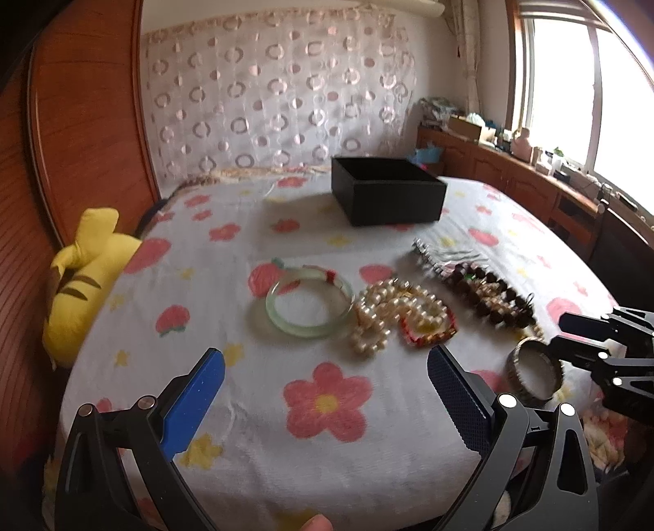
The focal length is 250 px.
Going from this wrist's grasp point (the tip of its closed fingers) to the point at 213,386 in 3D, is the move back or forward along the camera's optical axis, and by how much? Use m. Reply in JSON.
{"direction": "back", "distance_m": 0.036}

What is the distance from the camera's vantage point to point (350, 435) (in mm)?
122

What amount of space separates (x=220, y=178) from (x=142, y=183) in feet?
1.395

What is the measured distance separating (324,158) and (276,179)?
5.956ft

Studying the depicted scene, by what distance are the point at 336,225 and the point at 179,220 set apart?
0.785ft

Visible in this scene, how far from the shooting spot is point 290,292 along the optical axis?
0.213 meters

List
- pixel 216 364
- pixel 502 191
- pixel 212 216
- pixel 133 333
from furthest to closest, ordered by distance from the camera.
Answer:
pixel 502 191 → pixel 212 216 → pixel 133 333 → pixel 216 364

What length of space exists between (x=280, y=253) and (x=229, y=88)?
6.624ft

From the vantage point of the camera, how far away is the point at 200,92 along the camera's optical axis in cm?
139.5

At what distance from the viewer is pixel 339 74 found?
154.5cm

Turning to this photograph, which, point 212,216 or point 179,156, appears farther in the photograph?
point 179,156

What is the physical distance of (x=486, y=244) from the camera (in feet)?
0.916

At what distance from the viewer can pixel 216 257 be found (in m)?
0.253

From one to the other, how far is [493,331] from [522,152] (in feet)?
5.823

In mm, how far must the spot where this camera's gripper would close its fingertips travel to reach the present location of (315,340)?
46

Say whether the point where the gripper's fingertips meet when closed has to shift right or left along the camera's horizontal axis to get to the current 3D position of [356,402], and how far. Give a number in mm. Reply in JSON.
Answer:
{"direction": "right", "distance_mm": 18}

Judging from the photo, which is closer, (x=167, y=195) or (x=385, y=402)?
(x=385, y=402)

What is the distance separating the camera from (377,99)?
1714 mm

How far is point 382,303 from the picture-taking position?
17.8 cm

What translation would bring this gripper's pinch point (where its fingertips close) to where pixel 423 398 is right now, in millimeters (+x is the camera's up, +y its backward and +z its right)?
(-42, -8, 62)

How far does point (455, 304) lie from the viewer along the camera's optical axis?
0.200 m

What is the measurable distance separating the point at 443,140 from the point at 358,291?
2.069 m

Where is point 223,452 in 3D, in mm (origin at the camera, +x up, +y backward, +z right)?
(-100, -109, -59)

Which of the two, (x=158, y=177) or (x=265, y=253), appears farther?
(x=158, y=177)

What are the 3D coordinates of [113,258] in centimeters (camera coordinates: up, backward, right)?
(4.7, -43.7, -50.6)

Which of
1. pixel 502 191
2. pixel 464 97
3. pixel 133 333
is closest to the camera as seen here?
pixel 133 333

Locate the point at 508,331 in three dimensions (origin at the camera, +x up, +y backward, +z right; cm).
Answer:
(-4.7, -17.3, 15.8)
